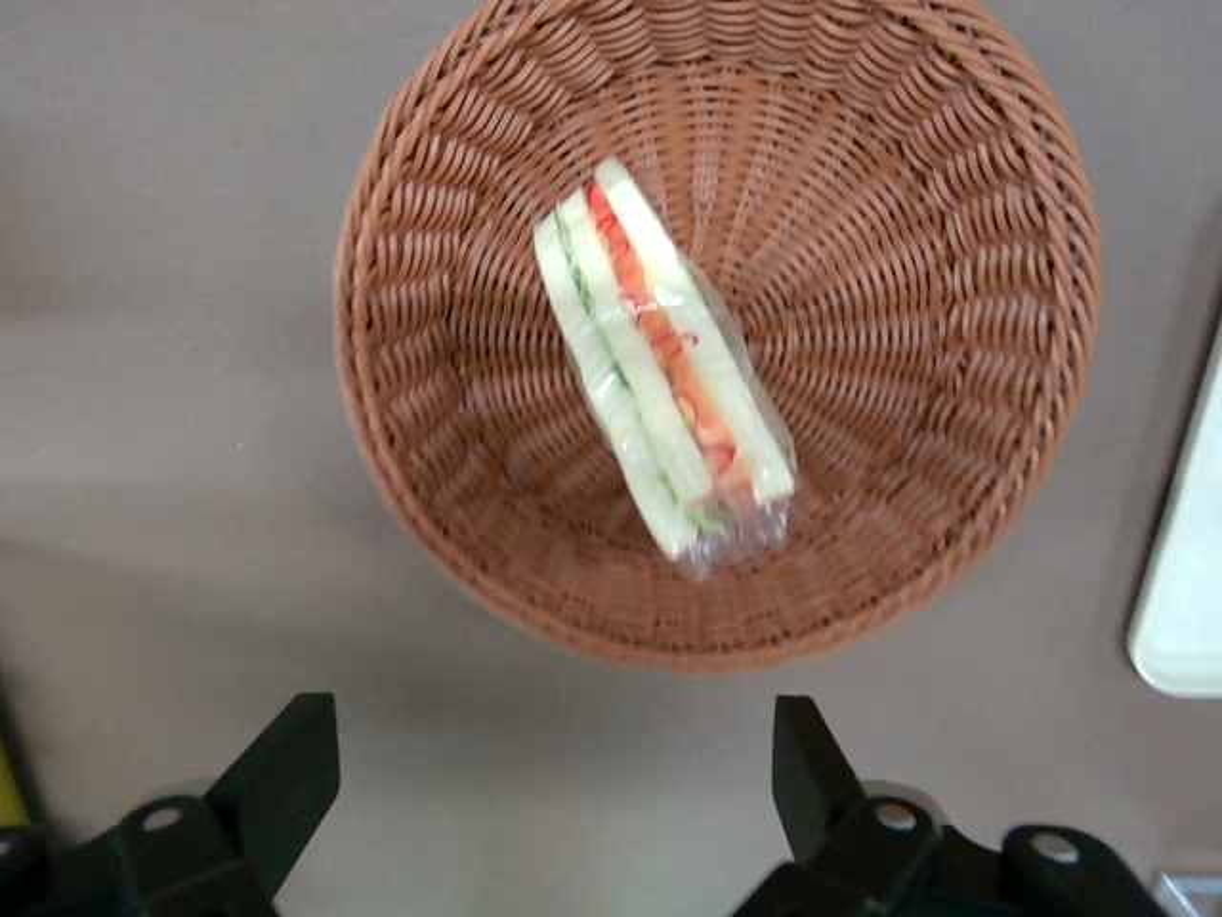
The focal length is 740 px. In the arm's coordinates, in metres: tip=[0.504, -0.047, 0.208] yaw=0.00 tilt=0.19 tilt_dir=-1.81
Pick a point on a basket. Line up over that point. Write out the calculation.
Basket: at (863, 163)
Where the gripper would land: (605, 439)
Gap right in the image ≈ 0.105 m
Gap up in the image ≈ 0.117 m
Image right, in the arm's axes = (cos(yaw), sin(yaw)) = (cos(0.00), sin(0.00)) = (1.000, 0.000)
Image up, in the arm's axes = (-sin(yaw), cos(yaw)) = (0.000, 1.000)
Move = gap right × image right + gap up × image up = 0.105 × (1.000, 0.000) + 0.117 × (0.000, 1.000) = (0.105, 0.117) m
New position = tip + move = (0.504, -0.047) + (0.105, 0.117) = (0.609, 0.070) m
Length of the move = √(0.105² + 0.117²) = 0.157 m
Lined up already (within 0.02 m)? 0.157 ≥ 0.02, so no
